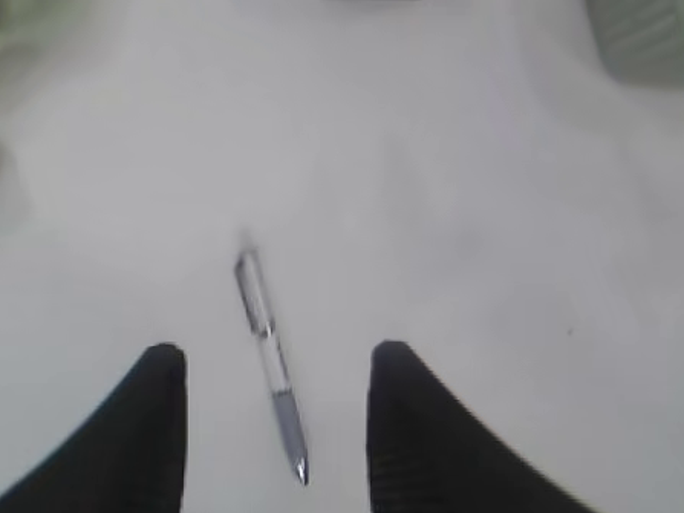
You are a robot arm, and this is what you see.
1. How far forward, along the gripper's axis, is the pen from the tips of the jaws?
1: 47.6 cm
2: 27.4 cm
2: 27.4 cm
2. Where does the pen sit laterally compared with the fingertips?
left 0.6 cm
